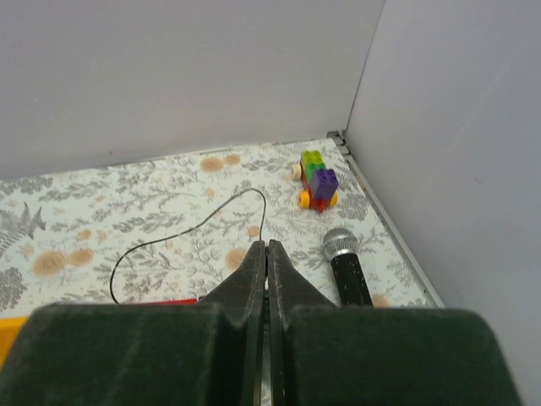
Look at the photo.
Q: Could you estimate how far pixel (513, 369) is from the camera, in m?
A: 0.409 m
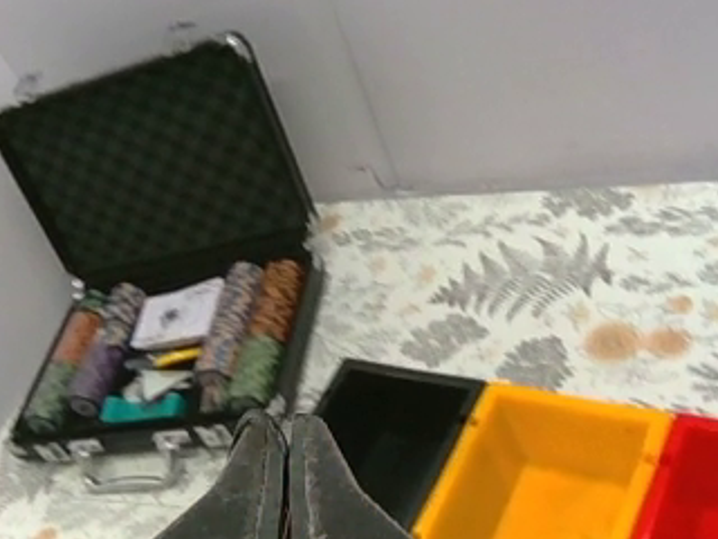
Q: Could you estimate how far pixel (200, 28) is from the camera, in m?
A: 0.867 m
